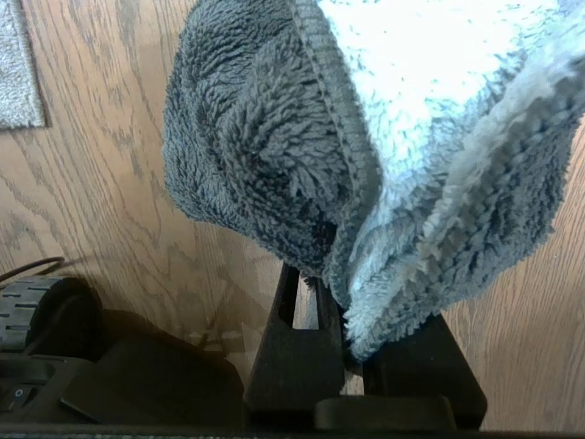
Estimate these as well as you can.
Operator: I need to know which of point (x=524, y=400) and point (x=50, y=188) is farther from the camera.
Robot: point (x=524, y=400)
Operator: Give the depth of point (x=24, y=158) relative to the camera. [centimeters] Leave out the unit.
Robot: 47.6
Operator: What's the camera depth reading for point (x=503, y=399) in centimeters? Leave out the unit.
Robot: 59.2
